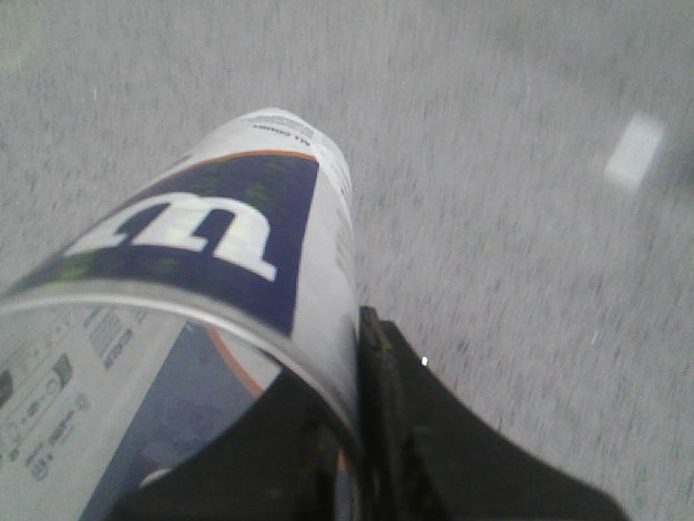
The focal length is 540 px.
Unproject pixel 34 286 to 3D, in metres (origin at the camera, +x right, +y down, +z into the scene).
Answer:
(-0.050, 0.004, 0.088)

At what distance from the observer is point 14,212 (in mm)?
318

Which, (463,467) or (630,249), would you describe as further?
(630,249)

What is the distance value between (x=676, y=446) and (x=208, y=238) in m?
0.292

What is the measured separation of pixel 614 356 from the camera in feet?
1.011

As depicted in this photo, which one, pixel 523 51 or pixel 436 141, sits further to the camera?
pixel 523 51

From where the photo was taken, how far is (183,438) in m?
0.148

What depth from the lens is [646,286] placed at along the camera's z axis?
327 mm

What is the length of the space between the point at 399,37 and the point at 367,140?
9.8 cm

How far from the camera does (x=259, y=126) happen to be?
6.80 inches

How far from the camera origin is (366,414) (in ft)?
0.325

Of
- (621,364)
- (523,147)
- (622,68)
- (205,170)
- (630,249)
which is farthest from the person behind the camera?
(622,68)

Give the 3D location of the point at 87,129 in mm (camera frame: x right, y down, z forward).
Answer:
(-165, -83, 344)

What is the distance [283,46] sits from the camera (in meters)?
0.384

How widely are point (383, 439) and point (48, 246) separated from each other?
29.0 cm

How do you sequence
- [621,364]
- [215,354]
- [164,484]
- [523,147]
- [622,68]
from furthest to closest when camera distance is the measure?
[622,68], [523,147], [621,364], [215,354], [164,484]

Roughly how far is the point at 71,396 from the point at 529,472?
11.4cm

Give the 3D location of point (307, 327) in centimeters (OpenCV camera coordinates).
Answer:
(-0.7, 1.2, 9.9)

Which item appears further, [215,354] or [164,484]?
[215,354]

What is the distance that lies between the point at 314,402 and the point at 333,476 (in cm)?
1.2

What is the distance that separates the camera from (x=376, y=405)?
0.091 meters

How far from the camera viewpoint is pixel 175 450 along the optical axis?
14.6 centimetres

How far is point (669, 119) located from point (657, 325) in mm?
158
